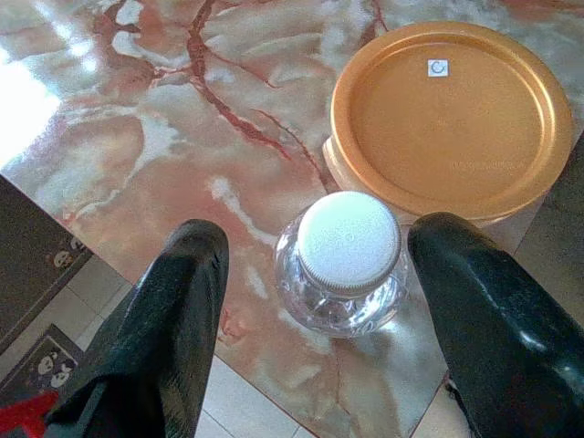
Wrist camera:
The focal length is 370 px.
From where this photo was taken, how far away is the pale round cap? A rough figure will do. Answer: Approximately 10 cm.
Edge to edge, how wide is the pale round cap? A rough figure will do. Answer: Approximately 3 cm.
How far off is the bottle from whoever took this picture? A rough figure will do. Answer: Approximately 10 cm.
